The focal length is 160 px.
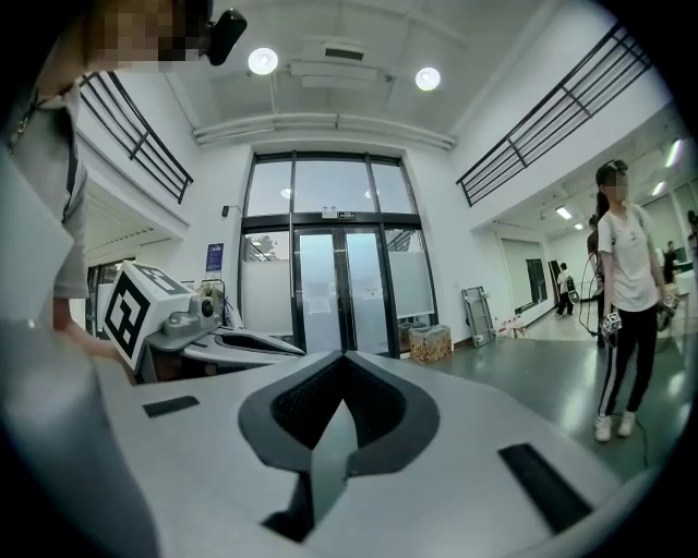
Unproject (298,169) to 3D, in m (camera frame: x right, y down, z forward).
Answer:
(-1.016, -2.304, 3.239)

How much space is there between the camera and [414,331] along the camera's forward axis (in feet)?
8.57

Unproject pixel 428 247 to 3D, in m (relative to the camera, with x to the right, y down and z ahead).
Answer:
(1.722, -0.533, 3.181)

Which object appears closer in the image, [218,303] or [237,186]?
[218,303]

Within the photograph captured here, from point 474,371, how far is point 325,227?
331.1 cm

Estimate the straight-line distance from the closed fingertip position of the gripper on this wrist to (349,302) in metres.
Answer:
2.77

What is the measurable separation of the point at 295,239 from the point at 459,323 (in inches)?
137.66

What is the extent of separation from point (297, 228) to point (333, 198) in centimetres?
98.4

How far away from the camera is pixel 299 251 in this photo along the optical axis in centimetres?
287.5

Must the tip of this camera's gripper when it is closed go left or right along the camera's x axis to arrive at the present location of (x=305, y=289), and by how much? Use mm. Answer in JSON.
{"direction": "left", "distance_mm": 649}

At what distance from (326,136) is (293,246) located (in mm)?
2672

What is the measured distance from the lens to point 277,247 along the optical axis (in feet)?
9.36

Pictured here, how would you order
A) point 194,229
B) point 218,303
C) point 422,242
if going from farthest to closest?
point 422,242, point 194,229, point 218,303

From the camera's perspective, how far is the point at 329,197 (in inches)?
126.12

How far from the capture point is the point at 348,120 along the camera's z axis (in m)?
2.86

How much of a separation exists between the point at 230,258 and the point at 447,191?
4743mm

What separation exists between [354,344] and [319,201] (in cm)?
280.5

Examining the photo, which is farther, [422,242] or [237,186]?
[422,242]

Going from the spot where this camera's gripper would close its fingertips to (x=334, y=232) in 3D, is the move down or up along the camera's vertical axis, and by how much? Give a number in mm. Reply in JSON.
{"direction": "up", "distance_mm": 817}

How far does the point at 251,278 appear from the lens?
2.68 m

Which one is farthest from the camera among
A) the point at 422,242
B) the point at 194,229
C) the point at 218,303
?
the point at 422,242

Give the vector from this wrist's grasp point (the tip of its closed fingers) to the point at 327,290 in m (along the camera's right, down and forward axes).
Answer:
(-0.280, 0.234, 2.716)

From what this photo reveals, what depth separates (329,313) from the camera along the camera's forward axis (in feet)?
9.04

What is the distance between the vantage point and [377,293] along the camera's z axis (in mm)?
2951

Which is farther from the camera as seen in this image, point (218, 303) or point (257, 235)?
point (257, 235)

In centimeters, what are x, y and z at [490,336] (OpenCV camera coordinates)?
(292.8, 125.8, 257.7)

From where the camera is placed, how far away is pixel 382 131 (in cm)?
318.3
